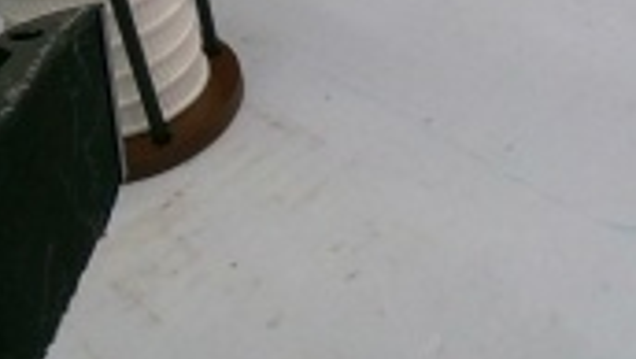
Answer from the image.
How far away from the viewer does the holder located at (186, 112) sit? Tell me briefly. -> I'd estimate 34.7 cm.
how far away is point (153, 279) from the camera in this shot
Tell me briefly. -> About 29.5 cm.
is point (134, 231) closer than 50 cm to the camera
Write 1 for yes and 0 for no. -> 1
Let me check the distance from the holder located at (186, 112) to point (486, 260). Tell me briefly. -> ~14.4 cm
how far between point (134, 231) and point (153, 279)
Tell me briefly. -> Close to 2.8 cm.
